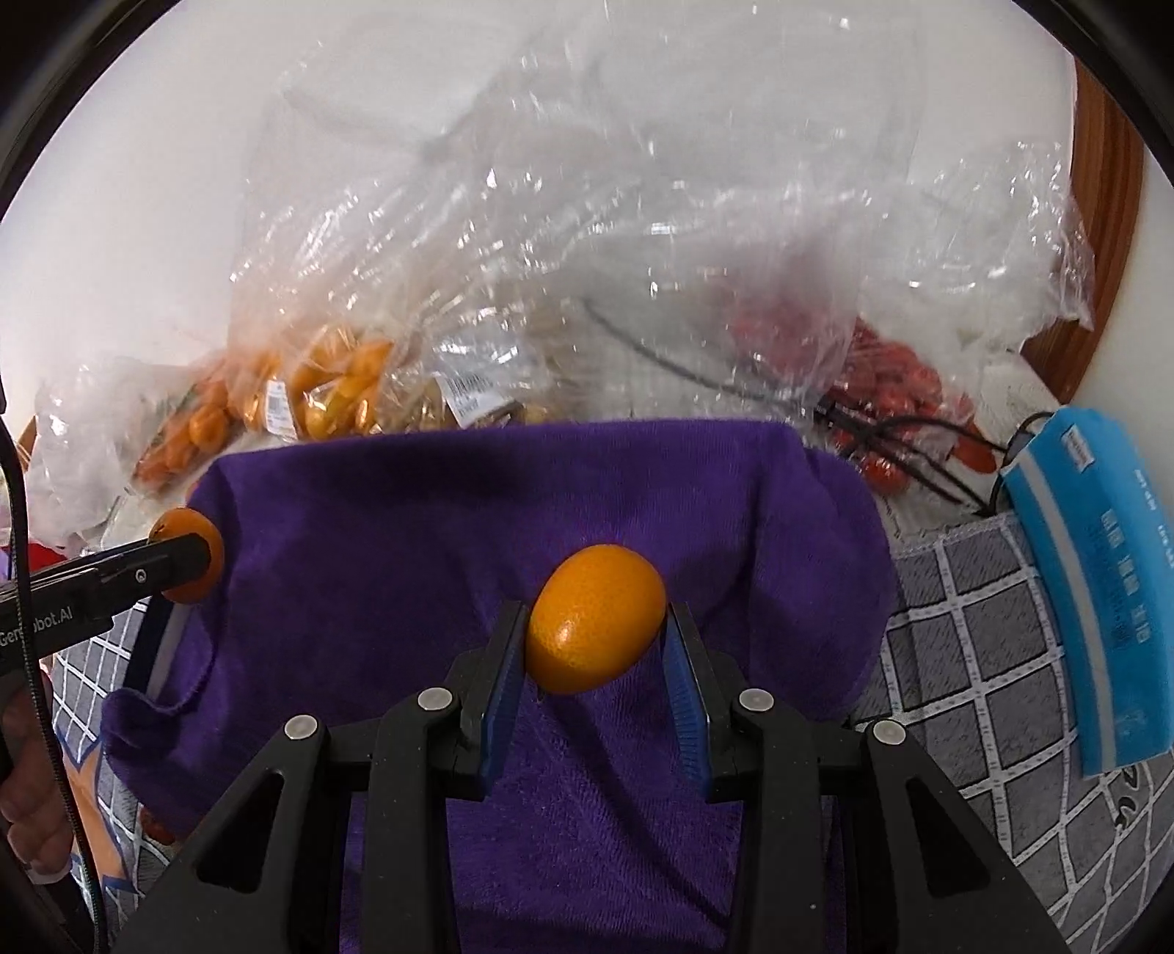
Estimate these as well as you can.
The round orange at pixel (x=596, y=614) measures 2.9cm across.
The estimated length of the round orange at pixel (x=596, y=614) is 4.1cm.
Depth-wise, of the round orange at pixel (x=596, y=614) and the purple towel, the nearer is the round orange.
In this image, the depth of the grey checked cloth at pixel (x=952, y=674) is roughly 12.4cm.
